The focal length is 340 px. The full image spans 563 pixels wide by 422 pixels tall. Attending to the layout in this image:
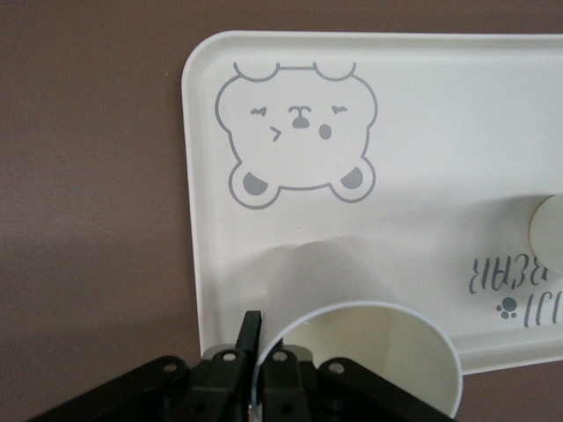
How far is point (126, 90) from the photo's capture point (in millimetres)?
200

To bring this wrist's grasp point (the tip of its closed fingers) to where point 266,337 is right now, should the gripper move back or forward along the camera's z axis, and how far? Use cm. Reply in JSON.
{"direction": "back", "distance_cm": 3.1}

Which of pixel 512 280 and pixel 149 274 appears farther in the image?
pixel 512 280

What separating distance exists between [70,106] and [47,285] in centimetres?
10.4

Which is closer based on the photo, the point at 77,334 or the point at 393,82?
the point at 77,334

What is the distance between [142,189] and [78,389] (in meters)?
0.122

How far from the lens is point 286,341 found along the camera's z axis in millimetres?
208

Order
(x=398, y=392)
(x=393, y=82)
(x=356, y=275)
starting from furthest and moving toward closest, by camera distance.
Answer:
(x=393, y=82) > (x=356, y=275) > (x=398, y=392)

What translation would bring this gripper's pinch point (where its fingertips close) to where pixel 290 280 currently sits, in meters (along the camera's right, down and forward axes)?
(0.013, -0.030, 0.002)

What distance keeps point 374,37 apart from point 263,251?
14.9 cm

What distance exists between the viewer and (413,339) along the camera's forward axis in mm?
160

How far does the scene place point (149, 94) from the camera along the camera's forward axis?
202 millimetres

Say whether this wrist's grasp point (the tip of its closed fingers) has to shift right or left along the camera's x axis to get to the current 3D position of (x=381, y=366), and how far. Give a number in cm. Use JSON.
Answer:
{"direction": "right", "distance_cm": 6.0}

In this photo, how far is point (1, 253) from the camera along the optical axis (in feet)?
0.624

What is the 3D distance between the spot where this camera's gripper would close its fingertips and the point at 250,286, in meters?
0.048

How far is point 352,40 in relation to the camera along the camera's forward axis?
8.29 inches

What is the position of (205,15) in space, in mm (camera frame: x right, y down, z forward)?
(-48, -122, 207)

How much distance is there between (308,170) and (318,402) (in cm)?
13.7

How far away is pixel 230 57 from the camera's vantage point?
20.5cm

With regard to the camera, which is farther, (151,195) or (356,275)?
(151,195)

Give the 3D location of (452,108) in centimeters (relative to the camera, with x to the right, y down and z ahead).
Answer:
(11.3, -7.2, 22.8)

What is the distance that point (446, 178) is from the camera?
0.228m

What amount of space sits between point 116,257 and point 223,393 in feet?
0.449

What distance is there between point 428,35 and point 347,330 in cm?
19.2

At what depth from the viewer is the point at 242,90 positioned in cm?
20.7

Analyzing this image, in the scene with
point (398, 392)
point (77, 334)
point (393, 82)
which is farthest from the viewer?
point (393, 82)

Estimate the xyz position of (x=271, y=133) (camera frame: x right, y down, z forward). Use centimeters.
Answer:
(-0.8, -5.0, 21.0)
